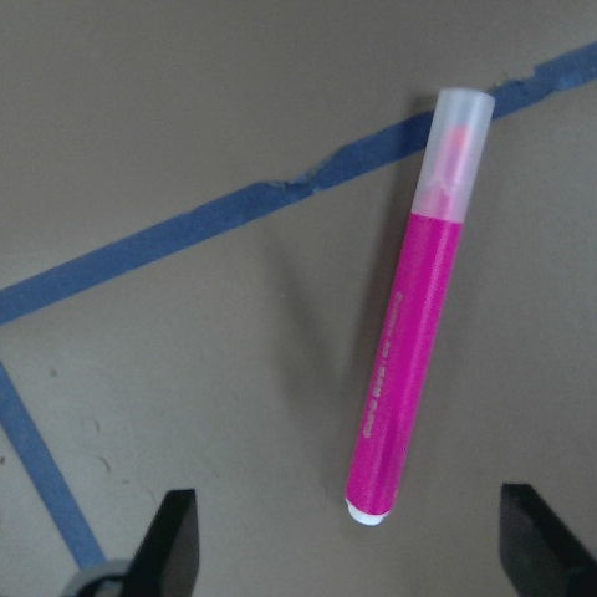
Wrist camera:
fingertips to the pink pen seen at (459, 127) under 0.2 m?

Yes

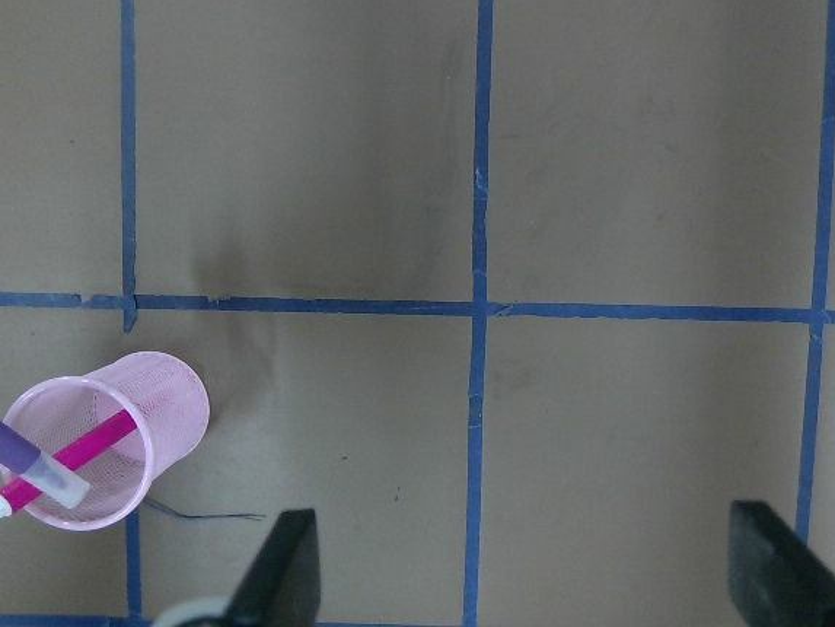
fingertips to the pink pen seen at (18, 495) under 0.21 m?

No

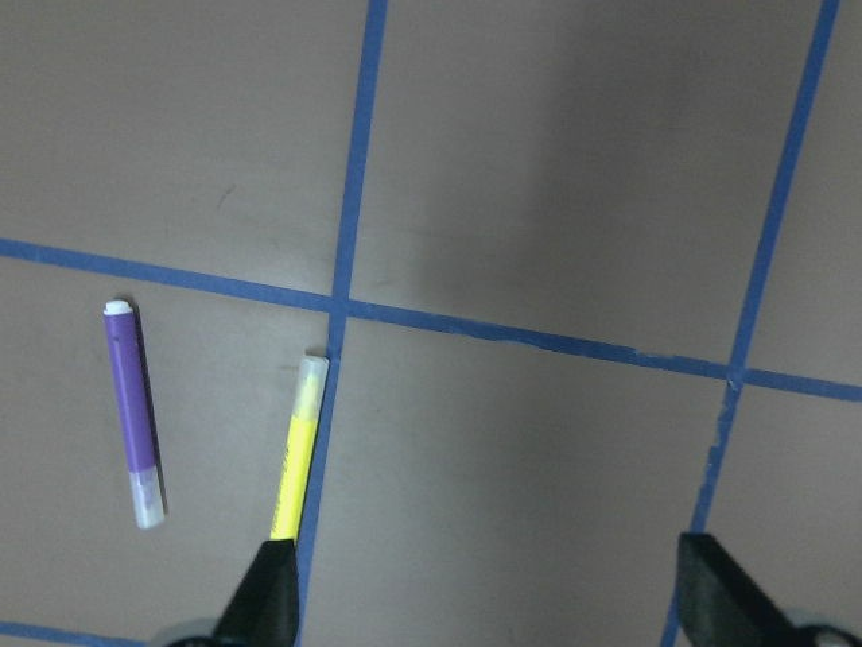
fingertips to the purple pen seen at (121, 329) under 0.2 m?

No

